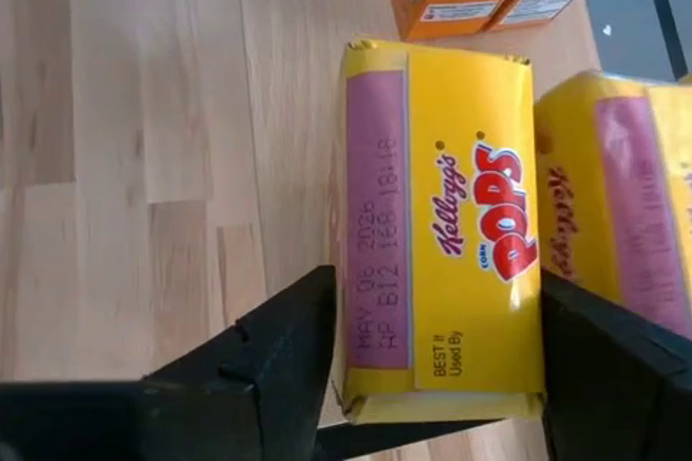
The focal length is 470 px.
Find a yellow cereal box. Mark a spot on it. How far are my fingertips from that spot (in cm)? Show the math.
Where the fingertips would meet: pixel (432, 282), depth ≈ 10.9 cm
Yellow cereal box: pixel (434, 244), depth ≈ 8.5 cm
Forward = object depth − fingertip depth = 8.5 − 10.9 = -2.4 cm
Right of the fingertips ≈ -0.2 cm
Down from the fingertips ≈ -1.1 cm
Straight-line distance = √(forward² + right² + down²) = √((-2.4)² + (-0.2)² + (-1.1)²) = 2.6 cm
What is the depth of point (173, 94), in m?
0.34
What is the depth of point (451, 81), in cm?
9.2
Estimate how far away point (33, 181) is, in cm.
30.8
